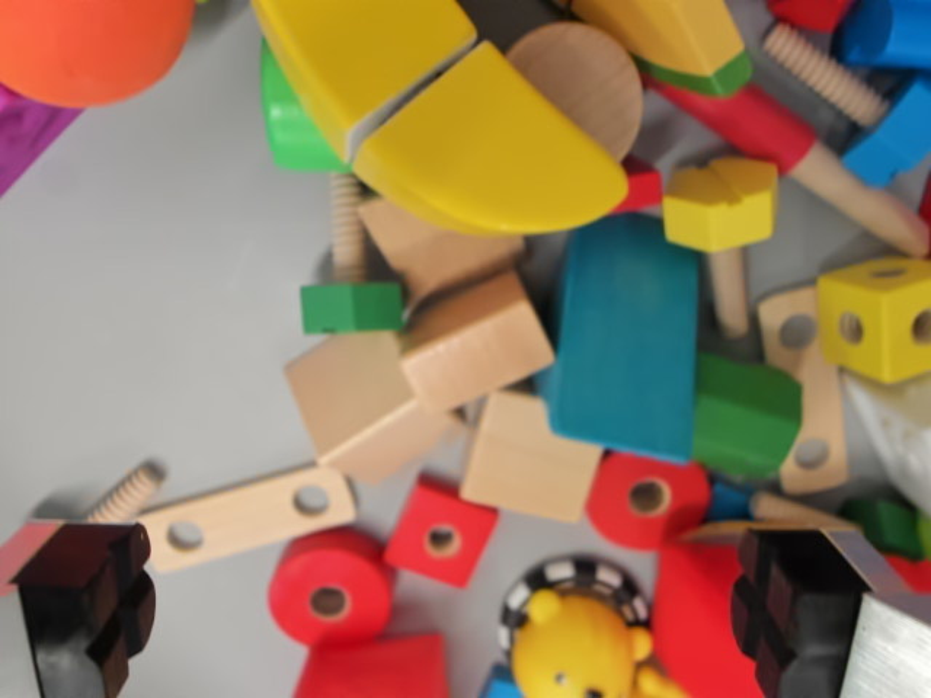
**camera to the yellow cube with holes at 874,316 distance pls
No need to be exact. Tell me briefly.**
Approximately 9 inches.

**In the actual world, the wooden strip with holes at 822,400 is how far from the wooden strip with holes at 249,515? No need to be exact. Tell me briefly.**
Just about 9 inches.

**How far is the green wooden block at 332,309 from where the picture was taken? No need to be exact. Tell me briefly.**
Somewhere near 9 inches.

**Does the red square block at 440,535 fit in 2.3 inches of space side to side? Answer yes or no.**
Yes.

